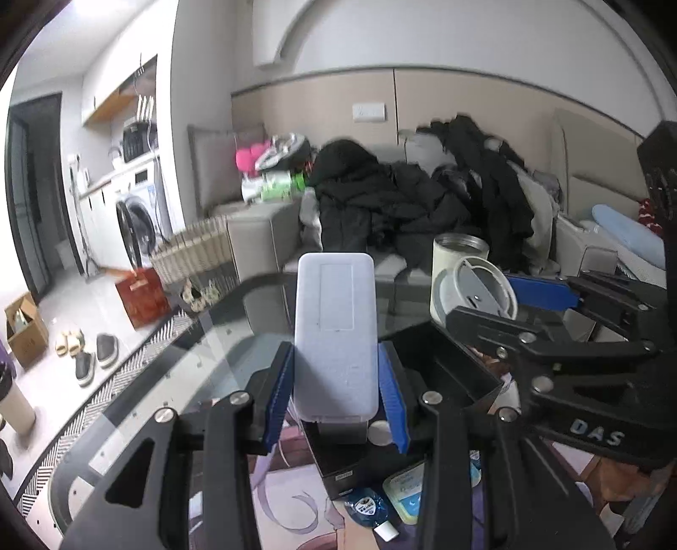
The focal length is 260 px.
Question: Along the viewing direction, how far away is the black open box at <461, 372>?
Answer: Around 24.2cm.

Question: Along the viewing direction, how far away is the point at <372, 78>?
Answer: Around 106.3cm.

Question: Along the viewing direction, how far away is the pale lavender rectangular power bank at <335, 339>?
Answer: Around 11.9cm.

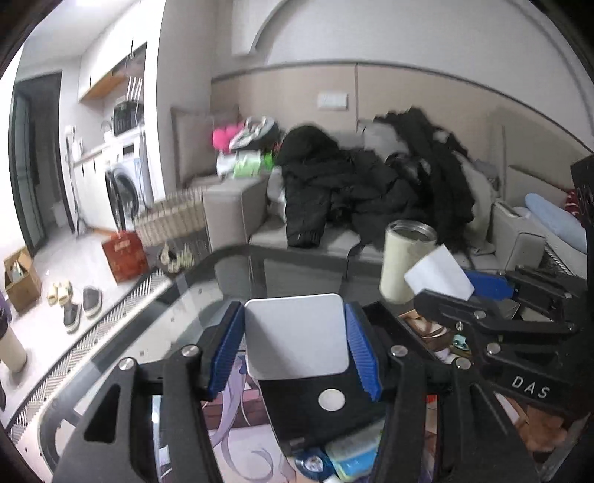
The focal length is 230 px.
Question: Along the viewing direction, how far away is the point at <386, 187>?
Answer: Around 77.4cm.

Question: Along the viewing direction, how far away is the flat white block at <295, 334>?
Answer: Around 10.9cm.

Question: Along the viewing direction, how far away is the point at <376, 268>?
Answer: Around 47.5cm.

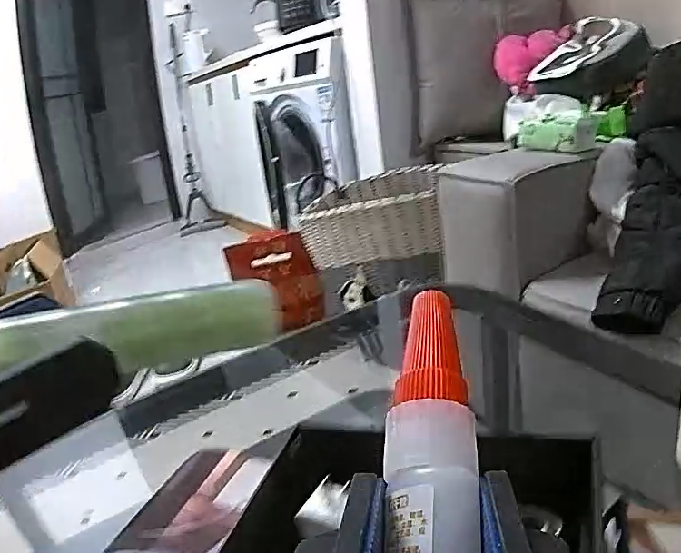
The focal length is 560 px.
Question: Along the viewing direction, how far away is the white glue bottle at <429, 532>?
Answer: Around 9.7cm.

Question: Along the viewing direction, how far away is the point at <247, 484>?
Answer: Around 38.3cm.

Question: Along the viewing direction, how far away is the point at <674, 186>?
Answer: Around 80.6cm.

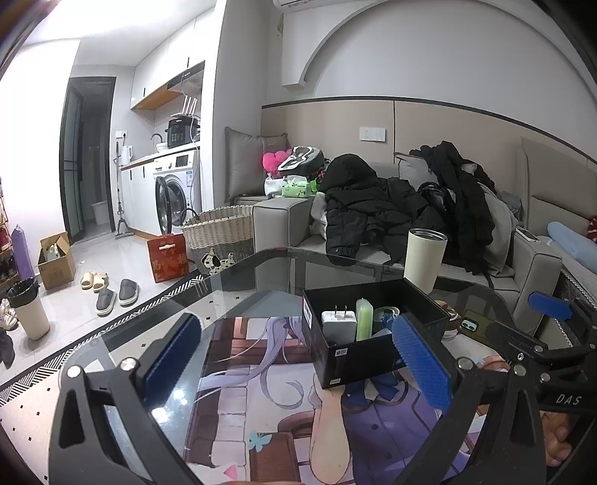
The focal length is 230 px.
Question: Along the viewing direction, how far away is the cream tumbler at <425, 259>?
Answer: Around 38.7cm.

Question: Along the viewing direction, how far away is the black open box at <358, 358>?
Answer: Around 22.3cm.

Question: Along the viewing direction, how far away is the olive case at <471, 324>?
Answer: Around 29.7cm.

